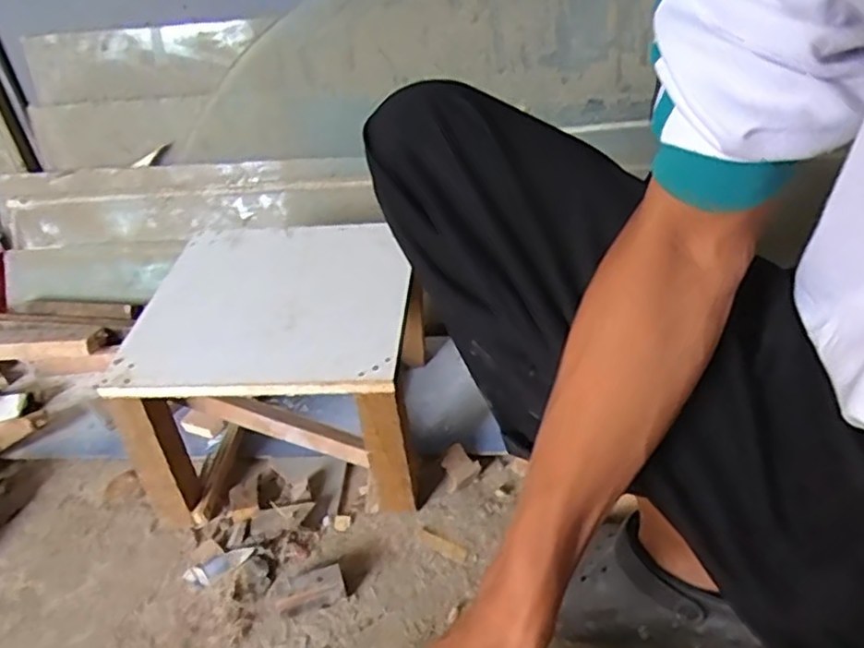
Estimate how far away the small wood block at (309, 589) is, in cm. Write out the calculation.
Endpoints: (273, 601), (344, 581)
Physical size ≈ 7.5 cm
Size in pixels = √((344 − 273)² + (601 − 581)²) = 74 px
Focal length ≈ 670 px
Distance from the camera = focal length × physical size / size in pixels = 670 × 7.5 / 74 = 67.9 cm
